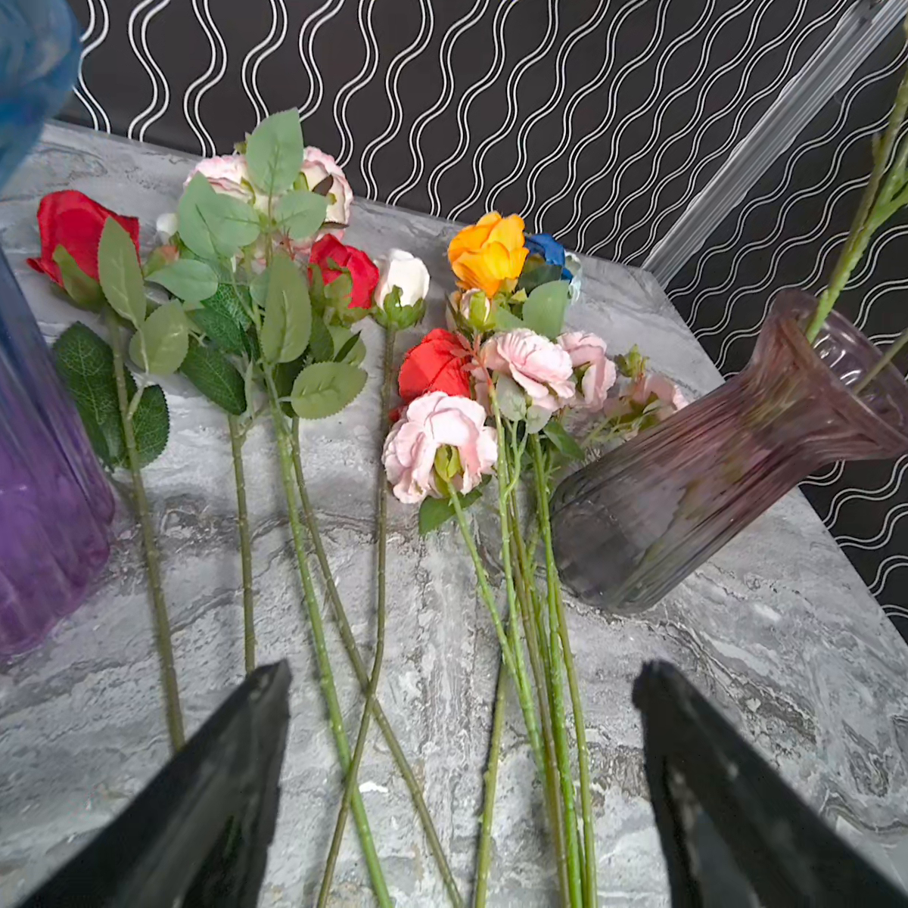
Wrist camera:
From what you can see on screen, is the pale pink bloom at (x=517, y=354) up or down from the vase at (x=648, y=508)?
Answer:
up
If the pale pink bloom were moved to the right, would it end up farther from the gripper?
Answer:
Yes.
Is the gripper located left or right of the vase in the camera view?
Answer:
left
